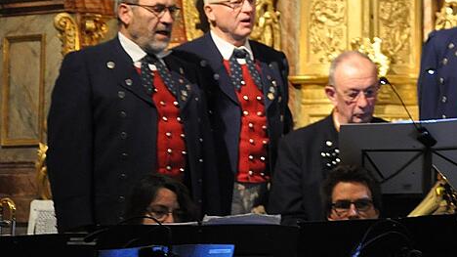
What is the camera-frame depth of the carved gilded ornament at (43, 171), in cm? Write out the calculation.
Edge pixels: (39, 143), (44, 199)
Physical size parallel to the image plane ≈ 36.8 cm
Size in pixels = sqrt((44 - 39)^2 + (199 - 143)^2) = 56 px
Focal length ≈ 1560 px
Distance from the camera = focal length * physical size / size in pixels = 1560 * 36.8 / 56 = 1025.1 cm
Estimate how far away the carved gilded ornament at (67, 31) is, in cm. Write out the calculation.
Edge pixels: (62, 12), (73, 51)
Physical size parallel to the image plane ≈ 26.9 cm
Size in pixels = sqrt((73 - 62)^2 + (51 - 12)^2) = 41 px
Distance from the camera = focal length * physical size / size in pixels = 1560 * 26.9 / 41 = 1023.5 cm
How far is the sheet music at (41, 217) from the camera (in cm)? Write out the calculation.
Edge pixels: (41, 199), (41, 234)
Physical size parallel to the image plane ≈ 20.2 cm
Size in pixels = 234 - 199 = 35 px
Distance from the camera = focal length * physical size / size in pixels = 1560 * 20.2 / 35 = 900.3 cm
